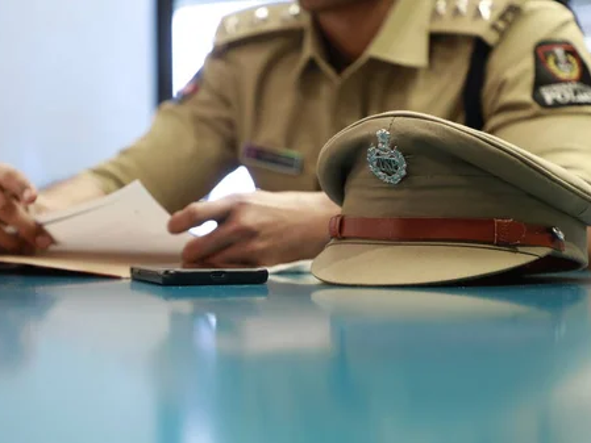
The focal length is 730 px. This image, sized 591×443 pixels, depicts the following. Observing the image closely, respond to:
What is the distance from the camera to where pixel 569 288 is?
1.65 feet

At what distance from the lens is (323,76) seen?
0.97 metres

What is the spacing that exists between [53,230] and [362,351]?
0.51 m

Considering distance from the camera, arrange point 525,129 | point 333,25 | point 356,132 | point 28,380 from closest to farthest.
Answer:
point 28,380 → point 356,132 → point 525,129 → point 333,25

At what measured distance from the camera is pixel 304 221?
0.66 meters

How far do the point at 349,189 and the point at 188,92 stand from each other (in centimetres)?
70

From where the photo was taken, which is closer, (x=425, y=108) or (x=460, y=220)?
(x=460, y=220)

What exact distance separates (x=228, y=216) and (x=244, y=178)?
23.6 inches

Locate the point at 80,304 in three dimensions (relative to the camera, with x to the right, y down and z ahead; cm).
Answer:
(-12, 5, 41)

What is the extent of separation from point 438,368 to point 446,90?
0.68 metres

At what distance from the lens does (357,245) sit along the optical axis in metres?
0.52

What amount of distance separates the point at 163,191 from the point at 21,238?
0.38 m

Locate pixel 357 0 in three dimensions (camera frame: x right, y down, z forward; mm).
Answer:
(78, -280, 932)

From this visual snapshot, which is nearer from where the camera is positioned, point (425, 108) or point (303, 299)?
point (303, 299)

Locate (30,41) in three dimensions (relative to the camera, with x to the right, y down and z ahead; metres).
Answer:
(-0.65, -0.44, 1.77)

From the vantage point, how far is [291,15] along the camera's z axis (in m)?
1.04

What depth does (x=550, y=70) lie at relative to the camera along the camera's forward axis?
0.78 meters

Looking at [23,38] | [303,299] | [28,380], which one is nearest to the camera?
[28,380]

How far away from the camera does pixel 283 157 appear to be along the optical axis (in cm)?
101

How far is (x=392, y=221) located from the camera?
50 centimetres

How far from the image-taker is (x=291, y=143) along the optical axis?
39.3 inches

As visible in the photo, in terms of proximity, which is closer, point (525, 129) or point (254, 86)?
point (525, 129)

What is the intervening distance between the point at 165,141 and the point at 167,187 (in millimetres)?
75
